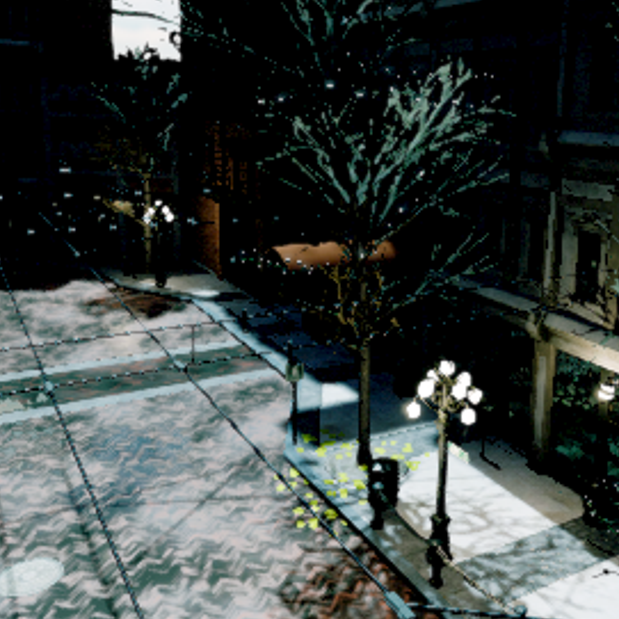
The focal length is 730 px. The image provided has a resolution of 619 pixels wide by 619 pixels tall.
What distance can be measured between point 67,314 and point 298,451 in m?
15.1

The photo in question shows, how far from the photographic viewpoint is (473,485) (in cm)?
1553

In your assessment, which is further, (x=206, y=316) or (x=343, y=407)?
(x=206, y=316)

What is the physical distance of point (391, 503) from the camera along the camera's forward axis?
14.7 m

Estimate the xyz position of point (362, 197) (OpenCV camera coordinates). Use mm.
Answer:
(1214, -2431, 15580)

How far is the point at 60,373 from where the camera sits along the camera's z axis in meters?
23.0

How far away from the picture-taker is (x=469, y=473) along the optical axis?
52.5 ft

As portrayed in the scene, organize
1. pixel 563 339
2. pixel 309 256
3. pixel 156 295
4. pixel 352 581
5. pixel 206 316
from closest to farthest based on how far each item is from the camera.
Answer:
pixel 352 581
pixel 563 339
pixel 309 256
pixel 206 316
pixel 156 295

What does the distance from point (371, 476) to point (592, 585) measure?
4.70 metres

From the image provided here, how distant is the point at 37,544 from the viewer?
14.5 m

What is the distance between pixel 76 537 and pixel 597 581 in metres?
9.41

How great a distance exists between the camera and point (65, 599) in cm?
1293

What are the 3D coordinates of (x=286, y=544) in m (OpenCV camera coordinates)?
(-0.30, 4.29, 14.06)

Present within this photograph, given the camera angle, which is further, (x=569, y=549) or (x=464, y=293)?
(x=464, y=293)

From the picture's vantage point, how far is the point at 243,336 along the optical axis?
25.7 meters

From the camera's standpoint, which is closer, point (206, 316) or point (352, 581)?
point (352, 581)

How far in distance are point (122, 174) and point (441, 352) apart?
921 inches

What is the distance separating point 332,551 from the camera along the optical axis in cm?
1378

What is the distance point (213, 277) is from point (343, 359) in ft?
41.3

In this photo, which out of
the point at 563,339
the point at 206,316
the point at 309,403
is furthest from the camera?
the point at 206,316

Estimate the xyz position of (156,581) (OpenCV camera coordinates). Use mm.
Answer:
(-2439, 4529, 13246)

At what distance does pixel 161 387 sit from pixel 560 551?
40.8 feet

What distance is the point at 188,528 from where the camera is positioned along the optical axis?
14738 millimetres
